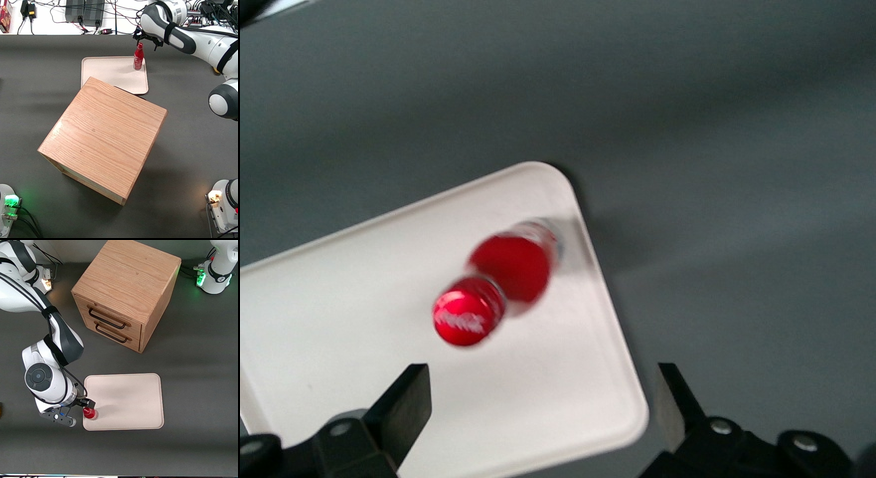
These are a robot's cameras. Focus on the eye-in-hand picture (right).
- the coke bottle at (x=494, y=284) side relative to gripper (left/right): left
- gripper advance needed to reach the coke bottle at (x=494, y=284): 4 centimeters
